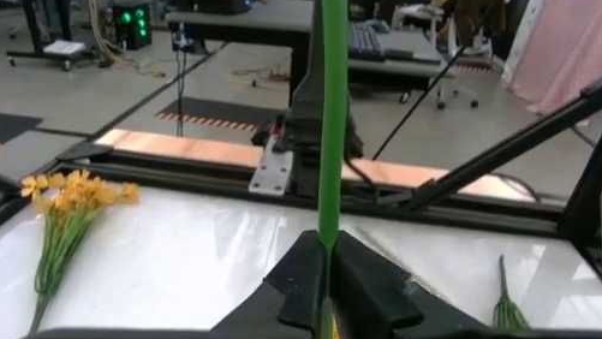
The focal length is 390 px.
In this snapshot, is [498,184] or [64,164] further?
[498,184]

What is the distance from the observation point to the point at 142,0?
474.3cm

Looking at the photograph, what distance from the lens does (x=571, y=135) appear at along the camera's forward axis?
335.8cm

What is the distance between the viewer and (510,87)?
4.30 m

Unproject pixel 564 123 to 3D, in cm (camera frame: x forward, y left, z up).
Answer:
(45.7, -30.2, 5.3)

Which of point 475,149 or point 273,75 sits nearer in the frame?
point 475,149

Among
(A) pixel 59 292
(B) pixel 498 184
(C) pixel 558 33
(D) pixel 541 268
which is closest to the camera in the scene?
(A) pixel 59 292

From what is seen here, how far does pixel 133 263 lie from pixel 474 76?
199.39 inches

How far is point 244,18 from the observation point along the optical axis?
3.534ft

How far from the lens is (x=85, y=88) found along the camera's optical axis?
11.156ft

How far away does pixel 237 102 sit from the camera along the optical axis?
337.7 cm

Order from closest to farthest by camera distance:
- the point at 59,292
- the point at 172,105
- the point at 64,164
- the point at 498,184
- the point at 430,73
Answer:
the point at 59,292
the point at 64,164
the point at 498,184
the point at 430,73
the point at 172,105

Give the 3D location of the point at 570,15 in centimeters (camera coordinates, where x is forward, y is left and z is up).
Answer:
(349.2, -233.4, 133.8)

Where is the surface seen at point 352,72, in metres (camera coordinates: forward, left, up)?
(1.085, -0.140, 0.264)

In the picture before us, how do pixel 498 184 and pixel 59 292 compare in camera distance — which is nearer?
pixel 59 292

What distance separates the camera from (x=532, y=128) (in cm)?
47.0

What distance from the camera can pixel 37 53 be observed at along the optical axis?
3.74m

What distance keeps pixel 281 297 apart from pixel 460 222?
511mm

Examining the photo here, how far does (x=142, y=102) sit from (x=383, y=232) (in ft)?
10.27

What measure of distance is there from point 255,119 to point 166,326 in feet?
9.19

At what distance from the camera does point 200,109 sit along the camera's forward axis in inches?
125.03

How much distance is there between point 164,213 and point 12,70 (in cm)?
421.7

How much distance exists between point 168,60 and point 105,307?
437.8 centimetres
